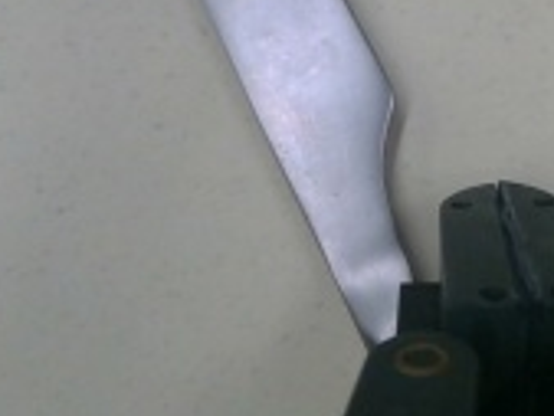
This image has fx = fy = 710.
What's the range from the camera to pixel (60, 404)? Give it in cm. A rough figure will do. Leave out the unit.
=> 13
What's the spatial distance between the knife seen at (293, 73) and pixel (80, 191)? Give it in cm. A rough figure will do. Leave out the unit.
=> 4
